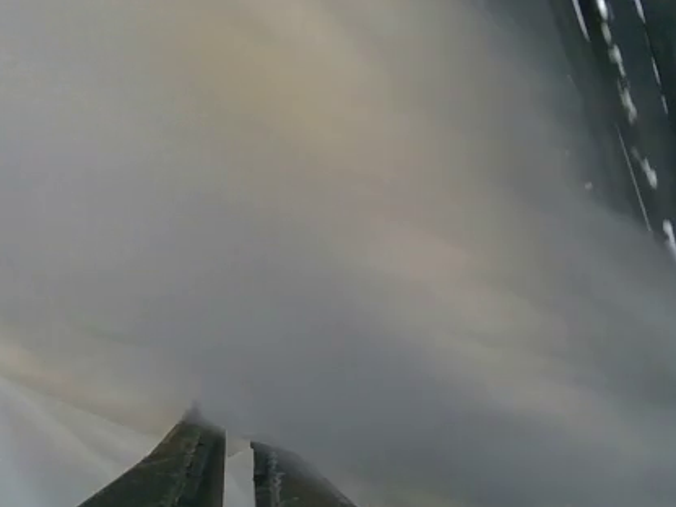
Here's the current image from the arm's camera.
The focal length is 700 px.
- range to the point at [520, 467] (m): 0.22
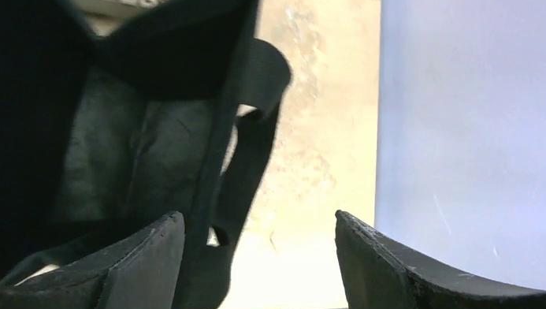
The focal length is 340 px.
- range to the point at [506, 236] (m): 0.36
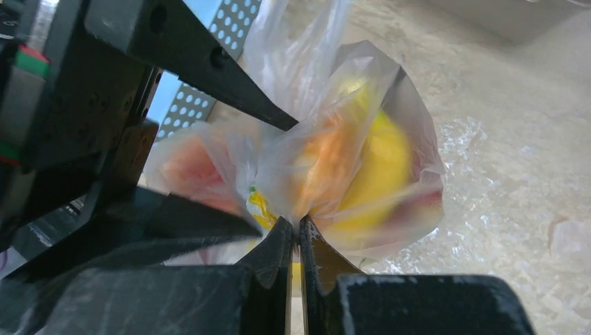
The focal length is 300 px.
- range to the point at [10, 114] (m): 0.08
